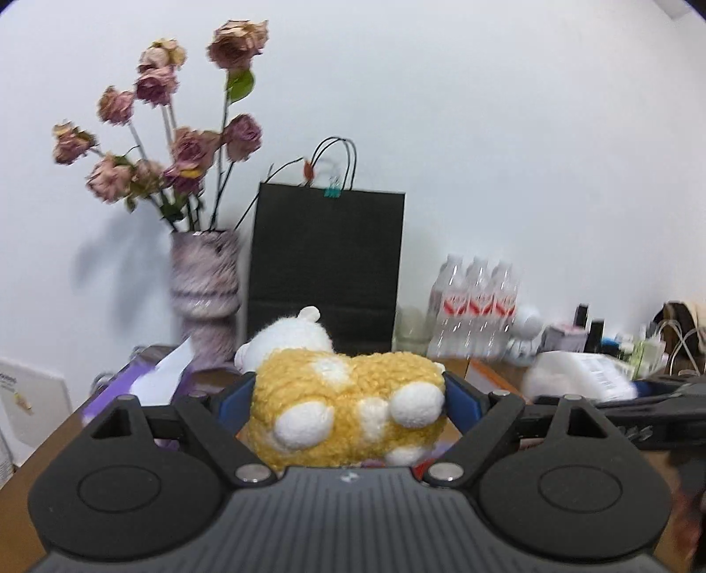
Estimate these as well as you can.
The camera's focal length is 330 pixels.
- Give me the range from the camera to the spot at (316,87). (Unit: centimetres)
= 59.0
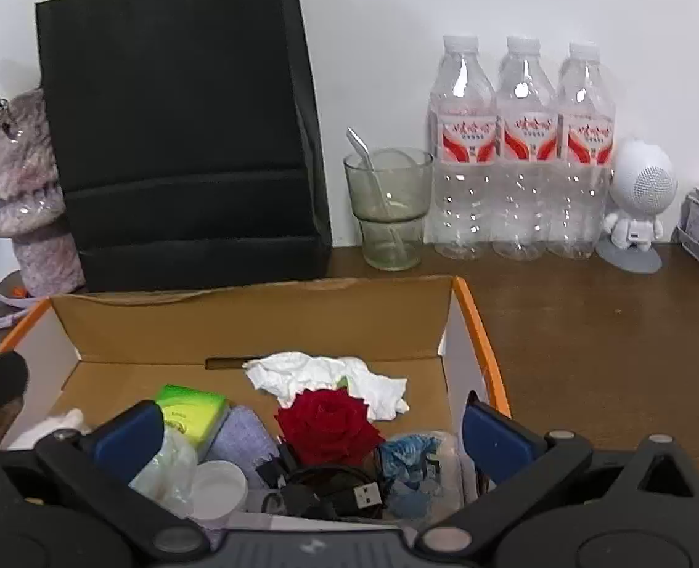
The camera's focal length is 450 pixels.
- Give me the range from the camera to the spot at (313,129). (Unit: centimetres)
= 41.4
